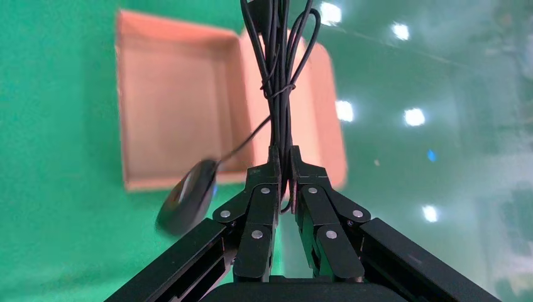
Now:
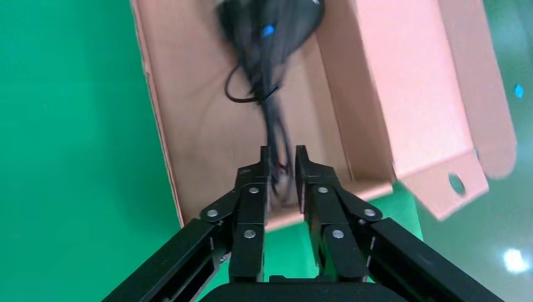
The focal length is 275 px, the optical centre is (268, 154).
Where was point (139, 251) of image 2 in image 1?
[98, 176]
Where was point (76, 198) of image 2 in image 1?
[68, 138]
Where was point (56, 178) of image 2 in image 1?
[59, 125]
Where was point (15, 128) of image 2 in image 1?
[42, 93]
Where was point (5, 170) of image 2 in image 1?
[32, 114]
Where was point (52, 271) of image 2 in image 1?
[45, 175]
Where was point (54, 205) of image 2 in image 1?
[54, 139]
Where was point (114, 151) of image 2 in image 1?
[96, 117]
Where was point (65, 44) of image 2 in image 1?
[80, 54]
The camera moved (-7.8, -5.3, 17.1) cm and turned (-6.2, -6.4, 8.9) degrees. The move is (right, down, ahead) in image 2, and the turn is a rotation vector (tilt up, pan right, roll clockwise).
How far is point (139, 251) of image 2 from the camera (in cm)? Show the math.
In image 1: (98, 176)
Lens distortion: small
Without the rotation = (98, 176) rotated by (6.2, 6.4, -8.9) degrees = (142, 168)
Parallax in y = 168 - 251 = -83 px
Pixels from centre = 168 - 154 = 14 px
Depth = (focal length * move down - pixels from centre * move ahead) / parallax = (275 * (-5.3) - 14 * 17.1) / (-83) = (-1457.5 - 239.4) / (-83) = -1696.9 / (-83) = 20.4 cm
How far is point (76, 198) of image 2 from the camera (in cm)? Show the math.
In image 1: (68, 138)
Lens distortion: small
Without the rotation = (68, 138) rotated by (6.2, 6.4, -8.9) degrees = (108, 137)
Parallax in y = 137 - 198 = -61 px
Pixels from centre = 137 - 154 = -17 px
Depth = (focal length * move down - pixels from centre * move ahead) / parallax = (275 * (-5.3) - (-17) * 17.1) / (-61) = (-1457.5 - (-290.7)) / (-61) = -1166.8 / (-61) = 19.1 cm
